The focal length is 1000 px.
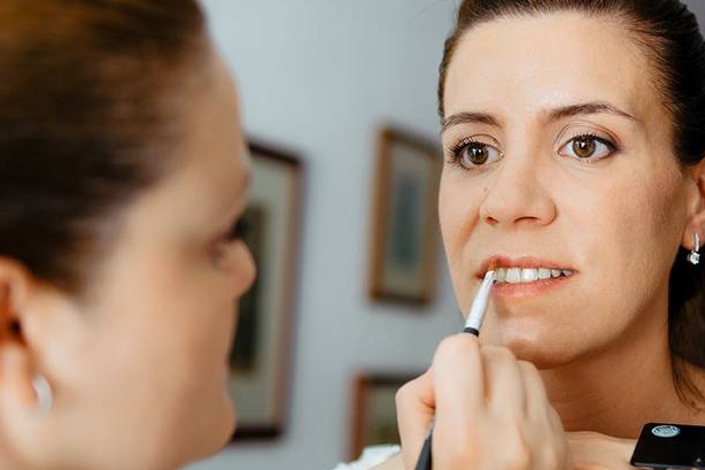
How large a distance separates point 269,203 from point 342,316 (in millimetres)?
413

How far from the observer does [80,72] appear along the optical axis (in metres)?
0.54

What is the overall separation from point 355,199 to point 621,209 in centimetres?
156

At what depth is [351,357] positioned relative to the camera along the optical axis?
2.60 metres

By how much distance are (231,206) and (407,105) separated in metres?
2.28

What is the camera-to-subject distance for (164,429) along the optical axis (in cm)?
60

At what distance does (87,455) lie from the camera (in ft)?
1.91

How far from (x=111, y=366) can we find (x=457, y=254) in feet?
2.15

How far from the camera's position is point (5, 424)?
558 mm

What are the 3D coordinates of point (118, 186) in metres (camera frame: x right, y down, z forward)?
(-0.13, -0.03, 0.55)

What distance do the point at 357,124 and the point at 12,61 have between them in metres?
2.14

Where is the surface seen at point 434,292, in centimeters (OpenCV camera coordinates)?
(24, 17, 295)

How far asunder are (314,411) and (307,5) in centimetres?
99

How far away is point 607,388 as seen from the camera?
117 cm

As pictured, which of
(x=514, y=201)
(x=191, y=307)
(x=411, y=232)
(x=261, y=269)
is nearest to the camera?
(x=191, y=307)

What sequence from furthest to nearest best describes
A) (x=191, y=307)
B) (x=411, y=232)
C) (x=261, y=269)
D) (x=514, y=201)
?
(x=411, y=232) → (x=261, y=269) → (x=514, y=201) → (x=191, y=307)

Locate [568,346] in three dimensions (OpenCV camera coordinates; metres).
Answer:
(0.23, 0.12, 1.07)

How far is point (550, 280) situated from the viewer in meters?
1.08

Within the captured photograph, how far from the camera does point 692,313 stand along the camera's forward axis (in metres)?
1.34

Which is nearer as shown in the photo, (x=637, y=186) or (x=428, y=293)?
(x=637, y=186)

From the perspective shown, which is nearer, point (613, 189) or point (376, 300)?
point (613, 189)

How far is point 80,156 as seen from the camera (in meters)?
0.54

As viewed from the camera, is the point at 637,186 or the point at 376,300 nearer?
the point at 637,186
